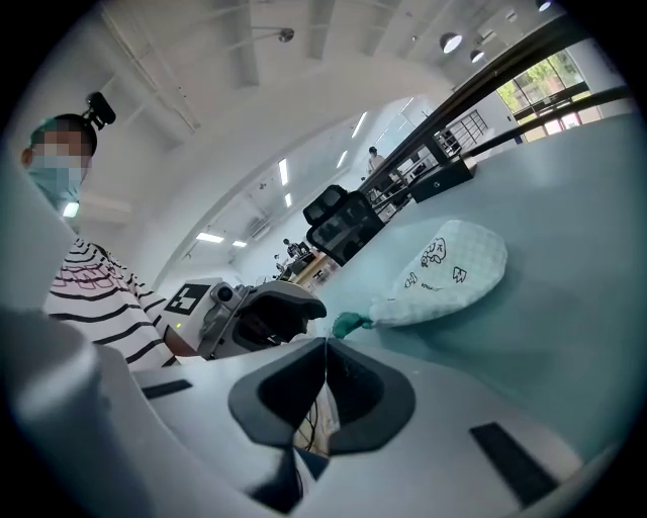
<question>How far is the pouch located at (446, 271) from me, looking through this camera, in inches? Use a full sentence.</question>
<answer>The camera is separated from the pouch located at (446, 271) by 5.9 inches.</answer>
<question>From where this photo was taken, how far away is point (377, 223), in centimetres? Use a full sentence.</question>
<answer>From the viewpoint of this photo, point (377, 223) is 104.8 centimetres away.</answer>
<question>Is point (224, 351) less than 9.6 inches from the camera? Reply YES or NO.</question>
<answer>YES</answer>
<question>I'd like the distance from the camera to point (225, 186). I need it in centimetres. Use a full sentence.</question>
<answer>In camera coordinates, point (225, 186) has a depth of 175.6 centimetres.</answer>
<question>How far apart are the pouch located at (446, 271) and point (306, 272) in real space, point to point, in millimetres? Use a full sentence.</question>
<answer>As the crow flies, the pouch located at (446, 271) to point (306, 272) is 1416 millimetres.</answer>
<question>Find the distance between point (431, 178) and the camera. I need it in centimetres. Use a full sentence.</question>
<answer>The range from the camera to point (431, 178) is 43.7 centimetres.</answer>
